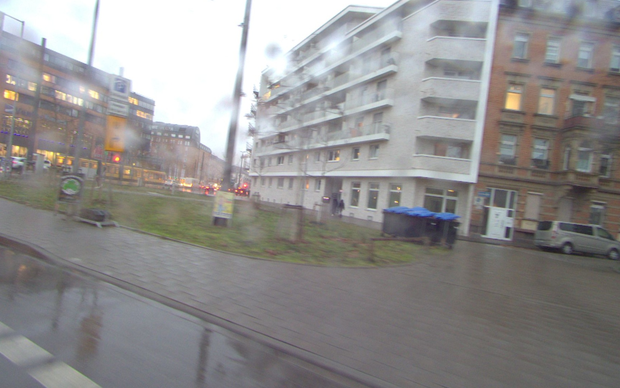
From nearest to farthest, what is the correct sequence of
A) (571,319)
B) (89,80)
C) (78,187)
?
1. (571,319)
2. (89,80)
3. (78,187)

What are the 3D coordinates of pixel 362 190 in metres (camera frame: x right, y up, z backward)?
(4.88, 0.28, -33.20)

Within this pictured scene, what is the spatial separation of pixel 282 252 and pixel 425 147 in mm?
21829

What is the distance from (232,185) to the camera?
12370 mm

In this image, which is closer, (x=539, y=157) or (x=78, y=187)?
(x=78, y=187)

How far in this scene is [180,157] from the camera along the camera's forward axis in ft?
32.2

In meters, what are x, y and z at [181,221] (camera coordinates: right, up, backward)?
(-4.52, -0.94, -12.31)

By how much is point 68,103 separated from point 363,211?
26680 mm

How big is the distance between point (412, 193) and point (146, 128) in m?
22.0

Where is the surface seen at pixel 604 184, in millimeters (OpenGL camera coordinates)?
(21552, 626, -26527)

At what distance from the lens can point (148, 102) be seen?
939cm

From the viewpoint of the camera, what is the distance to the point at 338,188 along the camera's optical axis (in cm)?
4006

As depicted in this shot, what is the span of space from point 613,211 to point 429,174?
13.8 metres

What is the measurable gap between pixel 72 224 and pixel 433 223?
13.1 metres

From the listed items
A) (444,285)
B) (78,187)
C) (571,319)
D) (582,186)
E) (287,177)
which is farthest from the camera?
(287,177)

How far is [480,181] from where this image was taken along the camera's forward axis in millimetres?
26124

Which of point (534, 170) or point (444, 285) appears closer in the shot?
point (444, 285)

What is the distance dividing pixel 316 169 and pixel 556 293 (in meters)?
33.2

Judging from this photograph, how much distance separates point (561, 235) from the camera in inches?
881

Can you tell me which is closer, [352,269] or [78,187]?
[352,269]

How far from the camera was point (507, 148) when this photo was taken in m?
29.9

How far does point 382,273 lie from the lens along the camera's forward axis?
7.90 m

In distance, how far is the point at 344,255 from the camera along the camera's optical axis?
9570 mm
